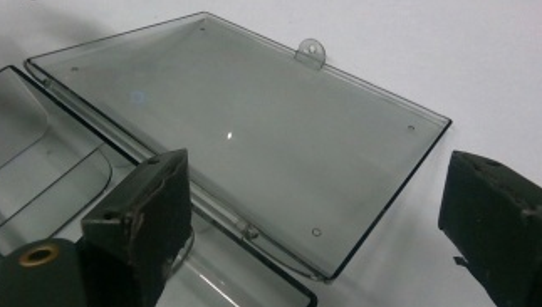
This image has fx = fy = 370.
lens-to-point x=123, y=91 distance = 0.227 m.
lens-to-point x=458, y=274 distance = 0.146 m.
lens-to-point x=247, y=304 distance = 0.145 m.
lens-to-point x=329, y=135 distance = 0.194 m.
